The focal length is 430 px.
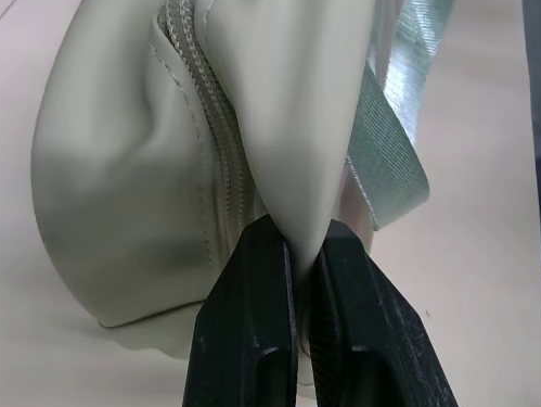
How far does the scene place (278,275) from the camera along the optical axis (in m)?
0.068

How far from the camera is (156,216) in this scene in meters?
0.101

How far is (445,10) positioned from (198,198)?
0.154 metres

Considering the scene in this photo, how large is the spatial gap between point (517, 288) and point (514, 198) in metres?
0.053

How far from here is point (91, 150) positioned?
94 millimetres

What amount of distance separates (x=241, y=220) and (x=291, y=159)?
0.032m

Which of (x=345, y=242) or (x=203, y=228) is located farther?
(x=203, y=228)

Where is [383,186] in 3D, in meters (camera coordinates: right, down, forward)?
(0.031, -0.005, 0.119)

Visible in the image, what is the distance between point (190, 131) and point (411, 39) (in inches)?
4.93

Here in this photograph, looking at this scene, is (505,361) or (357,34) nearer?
(357,34)

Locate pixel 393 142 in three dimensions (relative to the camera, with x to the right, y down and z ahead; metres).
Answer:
(0.032, -0.016, 0.113)

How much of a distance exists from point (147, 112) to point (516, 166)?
230 mm

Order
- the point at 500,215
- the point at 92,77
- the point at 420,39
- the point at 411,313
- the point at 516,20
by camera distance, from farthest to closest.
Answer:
1. the point at 516,20
2. the point at 500,215
3. the point at 420,39
4. the point at 92,77
5. the point at 411,313

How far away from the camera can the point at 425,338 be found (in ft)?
0.214

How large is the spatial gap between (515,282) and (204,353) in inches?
7.96

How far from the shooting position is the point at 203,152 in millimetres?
92

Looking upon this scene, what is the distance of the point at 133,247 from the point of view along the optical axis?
0.107 meters

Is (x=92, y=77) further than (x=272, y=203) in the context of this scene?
Yes

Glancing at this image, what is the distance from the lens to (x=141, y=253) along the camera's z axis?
0.356 ft

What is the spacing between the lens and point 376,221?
0.411 ft

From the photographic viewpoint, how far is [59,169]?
9.6cm

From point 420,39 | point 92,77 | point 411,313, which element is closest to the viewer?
point 411,313

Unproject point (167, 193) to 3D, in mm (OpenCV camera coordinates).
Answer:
(-24, -2, 97)
